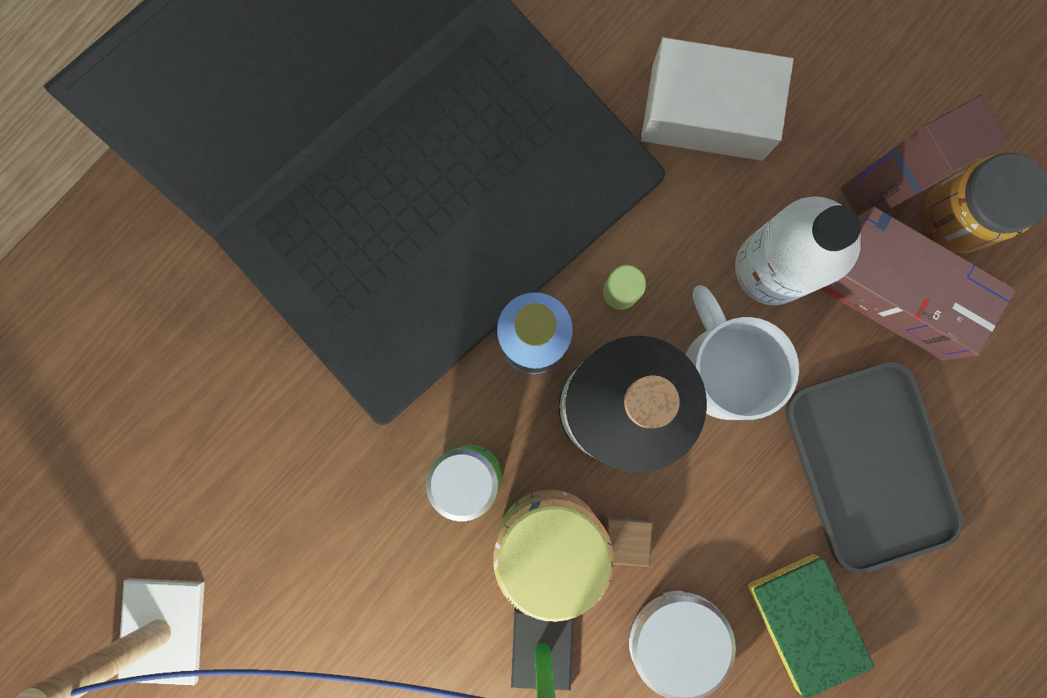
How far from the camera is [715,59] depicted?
862 mm

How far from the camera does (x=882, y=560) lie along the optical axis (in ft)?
2.954

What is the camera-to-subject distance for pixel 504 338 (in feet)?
2.608

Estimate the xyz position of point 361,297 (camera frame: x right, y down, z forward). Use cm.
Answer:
(-13.9, -4.4, 90.6)

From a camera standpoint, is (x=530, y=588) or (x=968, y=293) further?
(x=968, y=293)

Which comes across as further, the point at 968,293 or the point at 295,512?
the point at 295,512

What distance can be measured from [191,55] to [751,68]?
43.8 centimetres

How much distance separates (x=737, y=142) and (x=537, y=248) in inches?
7.44

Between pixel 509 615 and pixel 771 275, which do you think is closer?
pixel 771 275

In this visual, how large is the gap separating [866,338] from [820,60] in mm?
248

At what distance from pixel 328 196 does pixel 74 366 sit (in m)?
0.264

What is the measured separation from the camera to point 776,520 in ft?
2.972

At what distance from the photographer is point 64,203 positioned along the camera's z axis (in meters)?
0.925

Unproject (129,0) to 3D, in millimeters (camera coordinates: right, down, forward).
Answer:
(-608, -539, 1637)

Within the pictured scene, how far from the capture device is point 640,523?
86.9 cm

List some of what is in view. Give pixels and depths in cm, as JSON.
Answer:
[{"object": "tray", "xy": [873, 467], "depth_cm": 90.6}, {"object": "bottle", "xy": [534, 332], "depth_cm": 75.5}]

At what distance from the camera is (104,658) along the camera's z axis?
2.474 ft

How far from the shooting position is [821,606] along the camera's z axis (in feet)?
2.863
